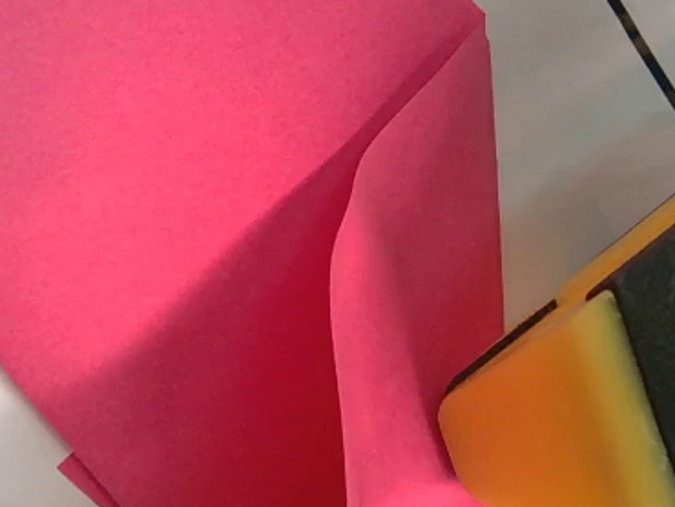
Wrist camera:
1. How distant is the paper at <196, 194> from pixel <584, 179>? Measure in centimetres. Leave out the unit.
7.3
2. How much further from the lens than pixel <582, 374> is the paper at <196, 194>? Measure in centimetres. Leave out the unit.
2.8
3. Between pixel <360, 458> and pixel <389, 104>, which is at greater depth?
pixel <389, 104>
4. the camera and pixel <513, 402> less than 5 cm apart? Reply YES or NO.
NO
